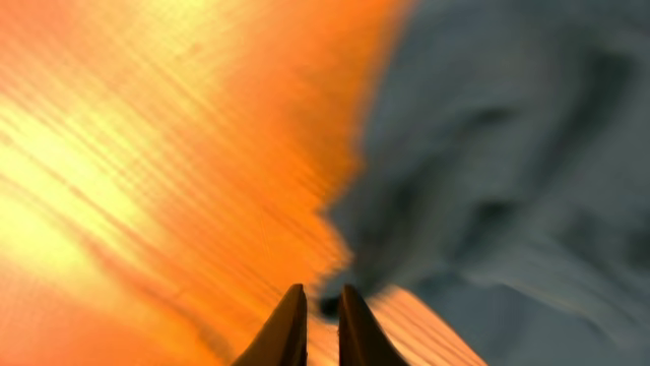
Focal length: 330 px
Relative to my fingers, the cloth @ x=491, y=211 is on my right.
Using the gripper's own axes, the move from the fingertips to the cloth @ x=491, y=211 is 10.2 cm right, 3.2 cm down and 10.3 cm forward.
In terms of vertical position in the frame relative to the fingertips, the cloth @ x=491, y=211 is further up.
